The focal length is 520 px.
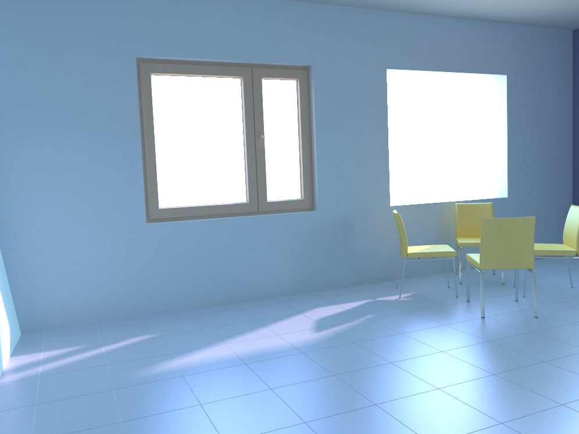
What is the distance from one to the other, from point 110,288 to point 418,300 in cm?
239

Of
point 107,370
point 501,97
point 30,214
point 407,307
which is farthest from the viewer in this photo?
point 501,97

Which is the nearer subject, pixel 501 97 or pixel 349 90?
pixel 349 90

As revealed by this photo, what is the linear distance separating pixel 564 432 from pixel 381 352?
1105 millimetres

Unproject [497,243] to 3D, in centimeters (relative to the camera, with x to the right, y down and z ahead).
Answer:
(143, 18, 355)

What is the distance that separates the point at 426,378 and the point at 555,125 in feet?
13.8

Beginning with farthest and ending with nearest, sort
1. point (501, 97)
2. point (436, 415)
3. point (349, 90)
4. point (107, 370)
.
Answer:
point (501, 97) > point (349, 90) > point (107, 370) > point (436, 415)

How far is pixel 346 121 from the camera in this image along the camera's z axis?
4.60 m

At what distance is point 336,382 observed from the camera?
2.59 metres

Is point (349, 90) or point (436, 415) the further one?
point (349, 90)

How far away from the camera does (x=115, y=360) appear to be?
3.03m

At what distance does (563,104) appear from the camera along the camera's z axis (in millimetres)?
5676

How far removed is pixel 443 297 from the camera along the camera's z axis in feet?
13.7

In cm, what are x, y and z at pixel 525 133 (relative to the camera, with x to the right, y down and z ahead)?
(251, -88, 548)

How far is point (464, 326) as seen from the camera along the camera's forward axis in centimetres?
342

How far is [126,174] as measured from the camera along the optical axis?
387 cm

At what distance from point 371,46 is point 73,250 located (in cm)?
306

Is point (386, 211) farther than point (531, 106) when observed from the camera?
No

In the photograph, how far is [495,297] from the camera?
4118 mm

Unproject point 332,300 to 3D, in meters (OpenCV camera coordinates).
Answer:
(0.36, 0.69, 4.26)

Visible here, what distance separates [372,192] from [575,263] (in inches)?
94.8

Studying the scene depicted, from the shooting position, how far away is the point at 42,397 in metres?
2.55

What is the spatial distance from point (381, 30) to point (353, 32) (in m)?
0.30
